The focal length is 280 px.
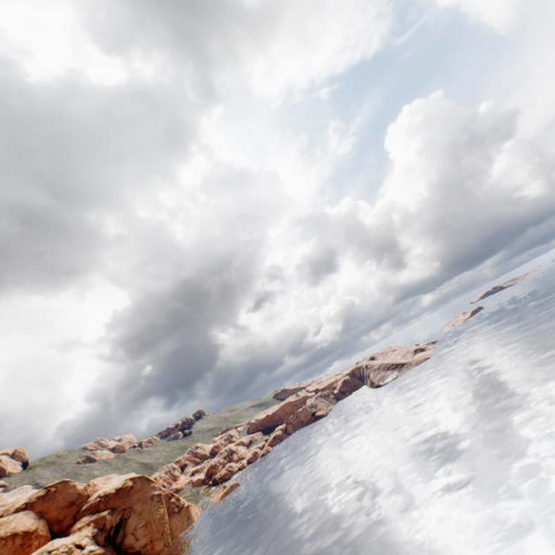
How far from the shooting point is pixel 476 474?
3599 cm

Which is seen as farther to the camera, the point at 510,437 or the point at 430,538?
the point at 510,437

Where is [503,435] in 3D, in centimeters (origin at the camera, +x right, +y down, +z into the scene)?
(3310, 2326, 4088)

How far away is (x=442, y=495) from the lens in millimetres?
35674

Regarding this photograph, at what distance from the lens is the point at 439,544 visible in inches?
1141

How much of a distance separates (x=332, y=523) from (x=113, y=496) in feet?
220

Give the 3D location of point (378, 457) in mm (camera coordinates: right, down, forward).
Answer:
(20400, 36495, 56361)

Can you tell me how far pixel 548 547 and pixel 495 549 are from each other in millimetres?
4165

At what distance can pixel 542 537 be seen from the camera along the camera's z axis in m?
24.1

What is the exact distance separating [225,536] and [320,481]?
77.6ft

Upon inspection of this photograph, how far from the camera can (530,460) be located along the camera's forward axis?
110 feet

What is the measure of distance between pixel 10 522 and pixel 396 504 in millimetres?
92448

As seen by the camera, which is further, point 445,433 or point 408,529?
point 445,433

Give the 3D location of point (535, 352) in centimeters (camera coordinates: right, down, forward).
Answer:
(5925, 1744, 6430)

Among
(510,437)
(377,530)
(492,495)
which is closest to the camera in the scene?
(492,495)

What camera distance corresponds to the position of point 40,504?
2890 inches

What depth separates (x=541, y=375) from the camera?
172 ft

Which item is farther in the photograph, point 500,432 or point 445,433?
point 445,433

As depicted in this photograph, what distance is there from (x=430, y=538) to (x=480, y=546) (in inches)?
219

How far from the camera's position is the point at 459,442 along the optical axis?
45.6 meters

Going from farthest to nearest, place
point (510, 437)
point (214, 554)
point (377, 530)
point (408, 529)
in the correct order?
point (214, 554) > point (510, 437) > point (377, 530) > point (408, 529)

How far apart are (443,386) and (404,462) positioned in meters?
36.2

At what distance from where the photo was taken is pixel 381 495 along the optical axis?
43309 millimetres
